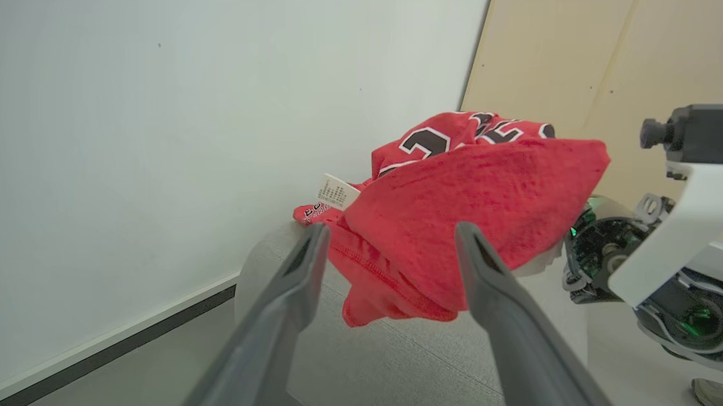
Is the spot at pixel column 691, row 303 located more distant from the camera compared to the spot at pixel column 68, row 204? (yes/no)
=> No
Is the spot at pixel column 93, row 281 located more distant from the camera compared to the spot at pixel column 294, row 52? (yes/no)
=> No
Is the spot at pixel column 105, row 86 located more distant from the camera compared to the spot at pixel column 141, row 212? (yes/no)
=> No
